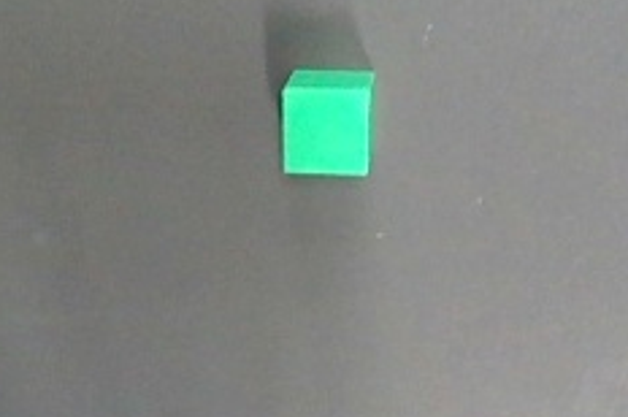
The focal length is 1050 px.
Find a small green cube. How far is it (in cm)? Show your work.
Position in the image: (328, 101)
Opposite edges: (327, 71), (327, 174)
Size in pixels = 174 - 71 = 103 px
Real size ≈ 4.3 cm
Distance from the camera = focal length × real size / size in pixels = 1050 × 4.3 / 103 = 43.8 cm
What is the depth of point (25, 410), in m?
0.55
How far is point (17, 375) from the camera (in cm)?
54.3
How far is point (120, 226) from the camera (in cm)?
49.7
